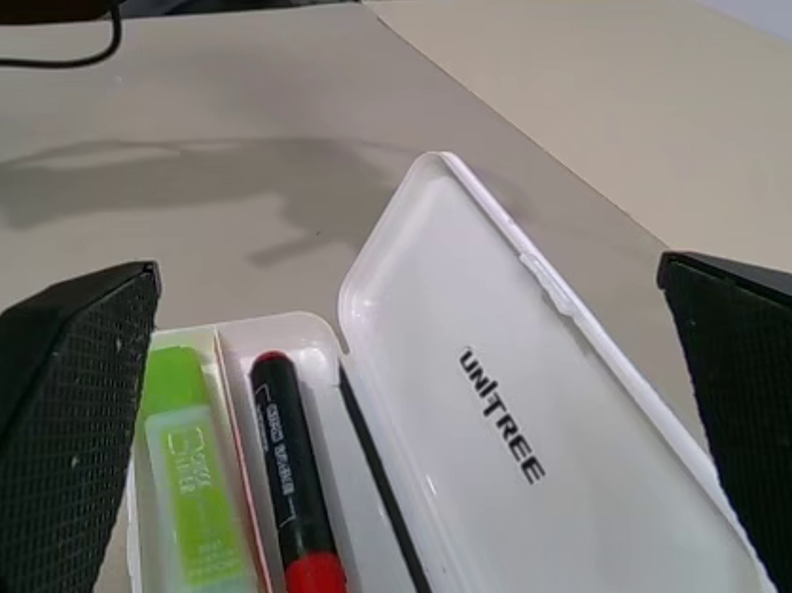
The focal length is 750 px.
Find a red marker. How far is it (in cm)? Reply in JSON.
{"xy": [317, 592], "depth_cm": 22.3}
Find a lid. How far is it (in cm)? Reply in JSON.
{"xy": [592, 565], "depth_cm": 18.8}
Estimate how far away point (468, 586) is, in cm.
22.8
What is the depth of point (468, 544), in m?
0.23
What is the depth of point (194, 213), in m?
0.43
